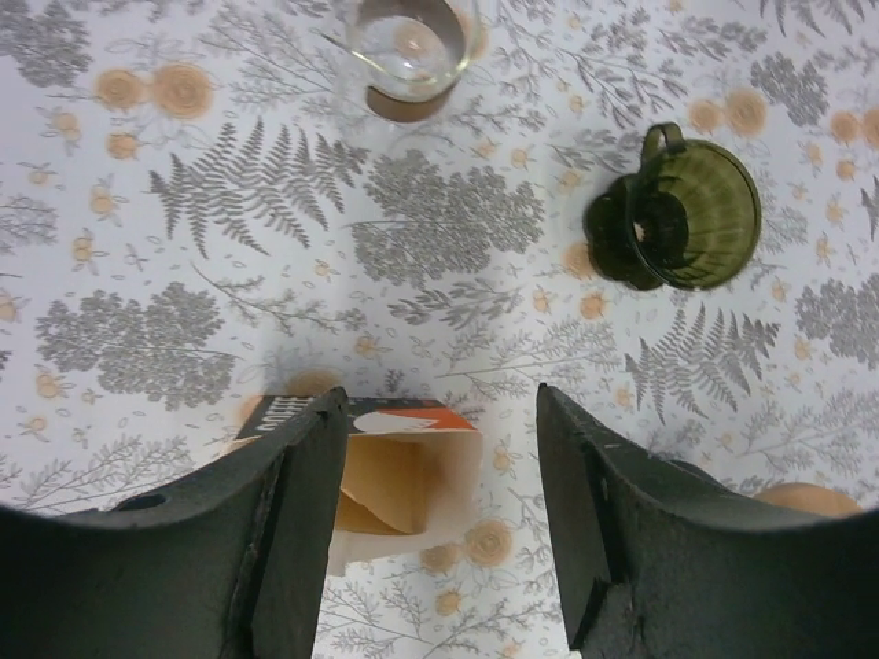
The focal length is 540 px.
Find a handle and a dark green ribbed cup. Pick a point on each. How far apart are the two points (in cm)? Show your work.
Handle: at (669, 131), depth ≈ 37.8 cm
Dark green ribbed cup: at (676, 223), depth ≈ 43.2 cm
Difference across the image ≈ 6.1 cm
Depth difference = 43.2 - 37.8 = 5.4 cm
Total distance = √(difference across the image² + depth difference²) = √(6.1² + 5.4²) = 8.1 cm
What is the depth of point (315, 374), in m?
0.403
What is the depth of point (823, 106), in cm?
49.0
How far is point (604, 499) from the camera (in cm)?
8.6
